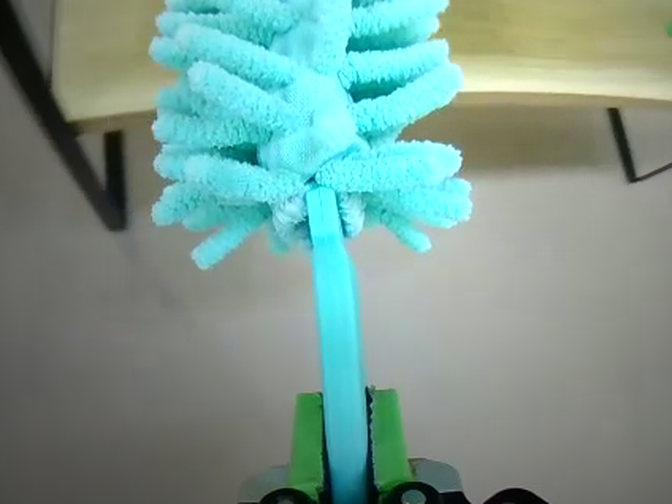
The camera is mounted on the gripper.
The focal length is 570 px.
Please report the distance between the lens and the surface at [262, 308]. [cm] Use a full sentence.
Relative to the camera, the surface at [262, 308] sits at a depth of 35.1 cm.
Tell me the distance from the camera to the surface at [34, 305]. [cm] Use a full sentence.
The distance from the camera to the surface at [34, 305] is 31.6 cm.
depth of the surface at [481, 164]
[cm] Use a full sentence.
From the viewpoint of this photo, the surface at [481, 164] is 40.8 cm away.
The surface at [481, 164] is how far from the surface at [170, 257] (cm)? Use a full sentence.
In the real scene, the surface at [170, 257] and the surface at [481, 164] are separated by 22.7 cm, point to point.
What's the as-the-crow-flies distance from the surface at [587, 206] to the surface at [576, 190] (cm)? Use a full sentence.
The surface at [587, 206] and the surface at [576, 190] sit about 1.6 cm from each other.
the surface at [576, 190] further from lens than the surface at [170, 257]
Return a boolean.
true
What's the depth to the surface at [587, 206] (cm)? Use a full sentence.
In camera coordinates, the surface at [587, 206] has a depth of 42.6 cm.
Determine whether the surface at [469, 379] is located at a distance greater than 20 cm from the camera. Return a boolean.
true
